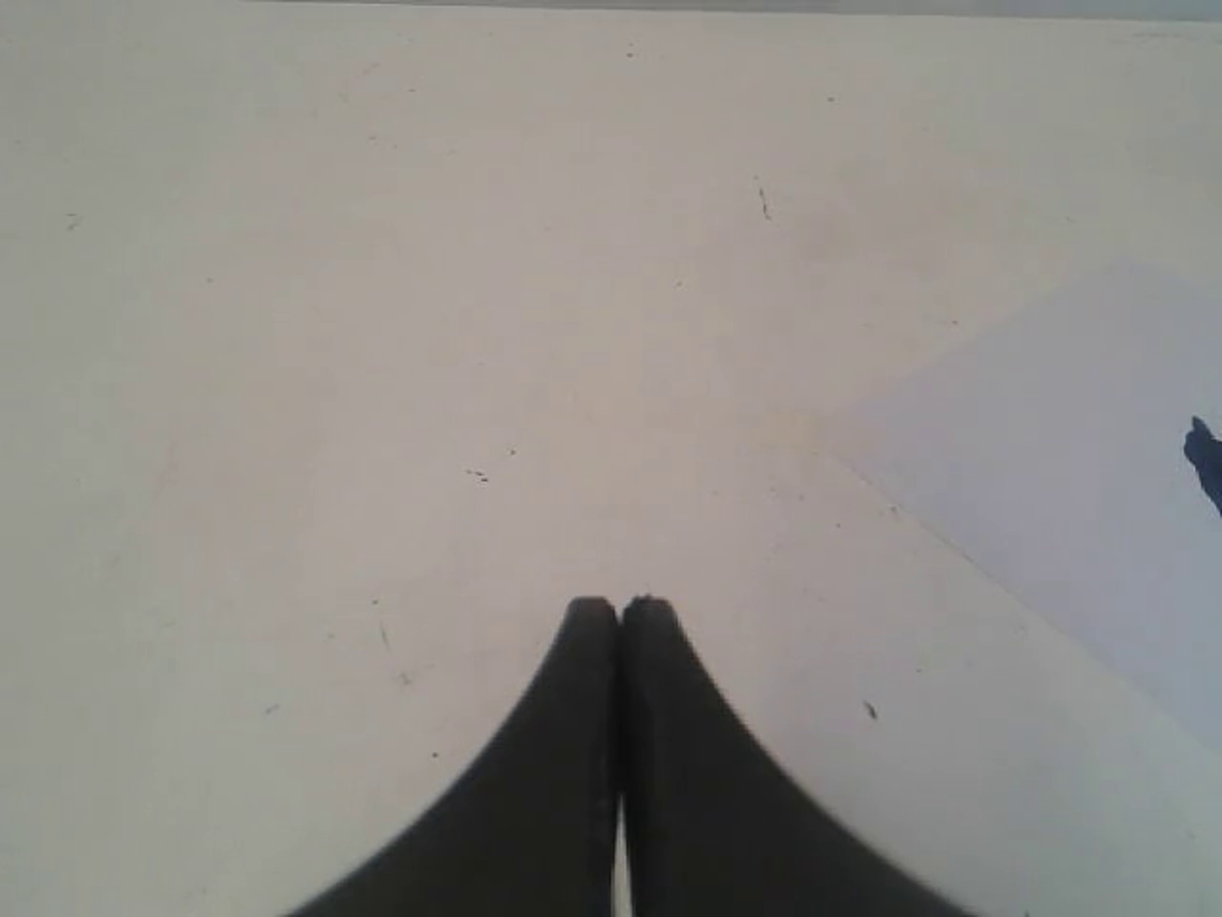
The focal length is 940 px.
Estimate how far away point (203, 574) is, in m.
0.283
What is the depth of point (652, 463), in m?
0.323
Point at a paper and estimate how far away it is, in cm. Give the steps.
Pixel: (1068, 476)
Opposite edges: (900, 504), (1207, 504)
Apparent span = 1207 - 900 = 307 px
Real span ≈ 10.2 cm
Distance = focal length * real span / apparent span = 940 * 10.2 / 307 = 31.2 cm
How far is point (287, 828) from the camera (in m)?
0.230
